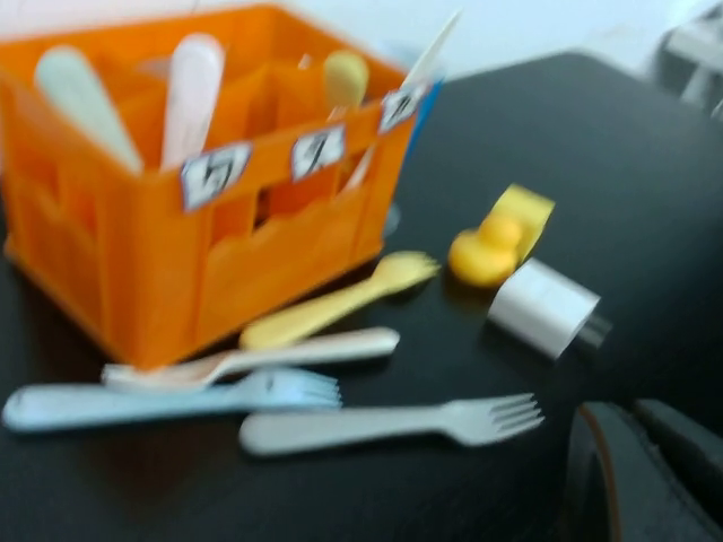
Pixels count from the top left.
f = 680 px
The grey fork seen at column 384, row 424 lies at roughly 15 in from the camera.
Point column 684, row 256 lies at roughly 25 in from the camera.
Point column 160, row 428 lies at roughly 14 in from the camera.
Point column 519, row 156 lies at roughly 28 in from the camera.
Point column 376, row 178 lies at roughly 18 in from the camera.
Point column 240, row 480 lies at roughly 13 in from the camera.
